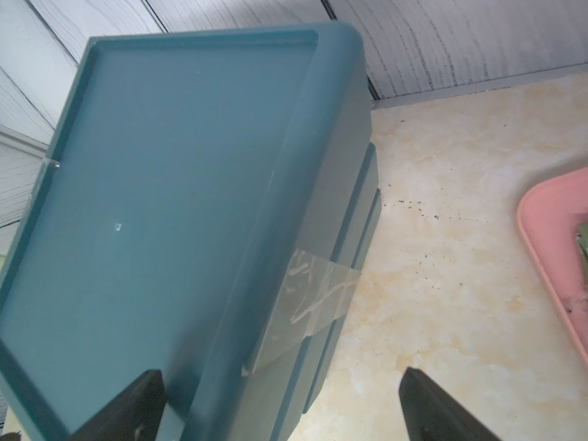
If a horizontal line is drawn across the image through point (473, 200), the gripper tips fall below it.
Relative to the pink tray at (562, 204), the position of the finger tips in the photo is lower.
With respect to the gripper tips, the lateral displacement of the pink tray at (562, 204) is 0.255 meters right.
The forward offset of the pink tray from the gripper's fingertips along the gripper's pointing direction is 0.155 meters.
